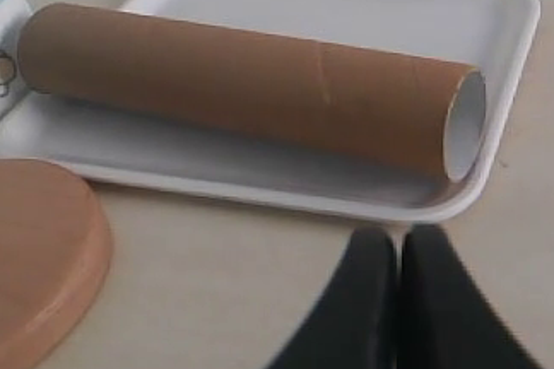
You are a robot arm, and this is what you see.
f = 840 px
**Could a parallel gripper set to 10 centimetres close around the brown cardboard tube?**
yes

